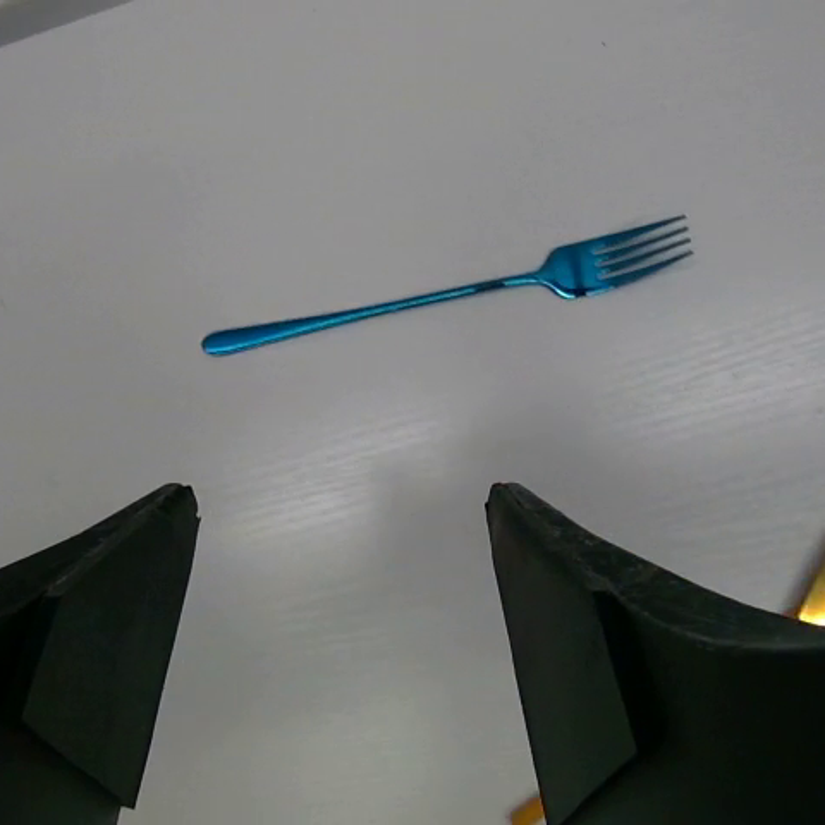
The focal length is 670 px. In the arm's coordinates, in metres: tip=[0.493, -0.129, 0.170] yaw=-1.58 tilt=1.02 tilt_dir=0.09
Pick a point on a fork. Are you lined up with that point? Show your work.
Fork: at (598, 265)
Going straight down, the gripper lands at: (407, 498)
Gap right in the image ≈ 0.083 m
Gap up in the image ≈ 0.098 m
Image right, in the arm's axes = (cos(yaw), sin(yaw)) = (cos(-1.58), sin(-1.58)) = (-0.009, -1.000)
Image up, in the arm's axes = (-sin(yaw), cos(yaw)) = (1.000, -0.009)
Move = gap right × image right + gap up × image up = 0.083 × (-0.009, -1.000) + 0.098 × (1.000, -0.009) = (0.097, -0.084) m
Goal = tip + move = (0.493, -0.129) + (0.097, -0.084) = (0.590, -0.213) m
Distance to move = √(0.097² + (-0.084)²) = 0.128 m
Lined up (within 0.02 m)? 0.128 ≥ 0.02, so no
